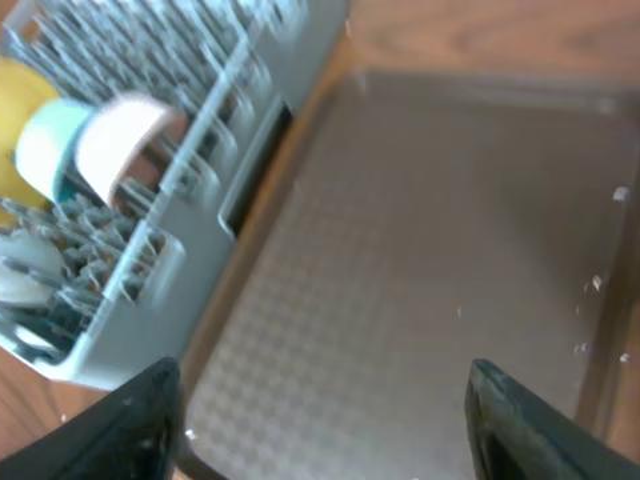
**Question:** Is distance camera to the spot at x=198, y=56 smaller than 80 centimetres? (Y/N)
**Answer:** Y.

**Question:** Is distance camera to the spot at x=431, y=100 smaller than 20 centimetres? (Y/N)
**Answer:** N.

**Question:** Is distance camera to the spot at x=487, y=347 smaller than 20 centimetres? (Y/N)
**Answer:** N.

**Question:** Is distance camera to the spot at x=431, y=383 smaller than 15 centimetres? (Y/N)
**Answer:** N.

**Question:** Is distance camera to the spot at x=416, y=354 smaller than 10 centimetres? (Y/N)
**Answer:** N.

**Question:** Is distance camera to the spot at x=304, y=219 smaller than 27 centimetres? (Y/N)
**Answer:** N.

